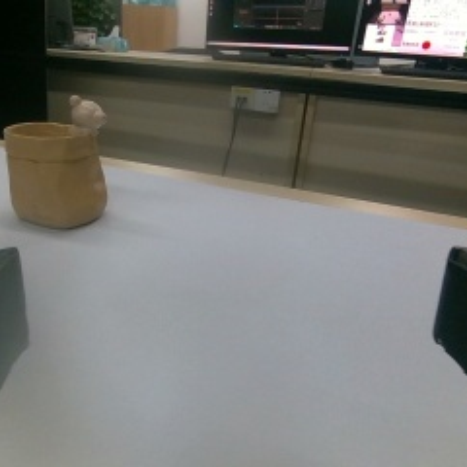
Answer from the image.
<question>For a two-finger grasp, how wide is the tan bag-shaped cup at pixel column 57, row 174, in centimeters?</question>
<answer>7.3 centimeters</answer>
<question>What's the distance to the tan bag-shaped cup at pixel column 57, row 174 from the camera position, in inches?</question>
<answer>13.3 inches</answer>
